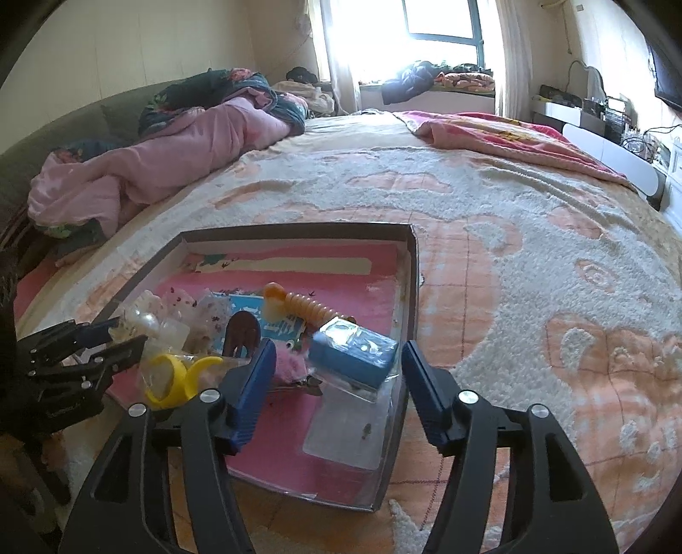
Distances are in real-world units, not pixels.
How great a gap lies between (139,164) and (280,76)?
7.894 feet

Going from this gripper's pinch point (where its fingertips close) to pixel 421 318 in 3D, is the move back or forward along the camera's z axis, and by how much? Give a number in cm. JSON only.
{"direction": "forward", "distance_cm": 6.8}

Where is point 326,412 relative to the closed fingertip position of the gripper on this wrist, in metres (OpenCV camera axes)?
(-0.007, 0.035, 0.000)

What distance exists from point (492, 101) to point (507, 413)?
2872 millimetres

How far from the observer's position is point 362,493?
9.9 centimetres

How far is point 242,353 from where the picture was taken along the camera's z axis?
0.176m

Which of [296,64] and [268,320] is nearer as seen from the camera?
[268,320]

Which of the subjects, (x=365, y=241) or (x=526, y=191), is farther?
(x=526, y=191)

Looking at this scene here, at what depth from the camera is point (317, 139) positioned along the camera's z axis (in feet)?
2.766

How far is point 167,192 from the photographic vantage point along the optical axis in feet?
1.982

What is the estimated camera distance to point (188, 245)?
12.53 inches

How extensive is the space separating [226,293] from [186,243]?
0.136 metres

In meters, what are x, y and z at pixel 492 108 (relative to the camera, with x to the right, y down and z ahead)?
(1.508, -1.688, 1.815)

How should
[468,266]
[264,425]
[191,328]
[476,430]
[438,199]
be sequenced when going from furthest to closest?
[438,199]
[468,266]
[191,328]
[264,425]
[476,430]

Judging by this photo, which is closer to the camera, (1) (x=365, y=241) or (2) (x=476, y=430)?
(2) (x=476, y=430)

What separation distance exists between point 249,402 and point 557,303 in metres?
0.250

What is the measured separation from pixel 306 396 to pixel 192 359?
0.245 feet

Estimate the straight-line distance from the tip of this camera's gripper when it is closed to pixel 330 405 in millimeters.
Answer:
33

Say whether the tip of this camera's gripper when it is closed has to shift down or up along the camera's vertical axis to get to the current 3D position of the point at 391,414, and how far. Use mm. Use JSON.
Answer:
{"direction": "down", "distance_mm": 32}

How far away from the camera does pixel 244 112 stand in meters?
0.695

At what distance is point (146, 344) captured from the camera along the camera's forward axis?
0.465ft

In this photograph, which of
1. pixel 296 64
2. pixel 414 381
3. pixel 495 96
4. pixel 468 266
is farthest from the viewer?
pixel 296 64

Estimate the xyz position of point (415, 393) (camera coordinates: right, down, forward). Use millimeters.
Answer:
(30, 44, 91)

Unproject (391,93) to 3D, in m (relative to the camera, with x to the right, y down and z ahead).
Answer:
(0.523, -1.814, 2.039)

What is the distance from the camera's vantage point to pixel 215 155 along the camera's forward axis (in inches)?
26.25

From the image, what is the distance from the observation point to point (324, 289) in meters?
0.232
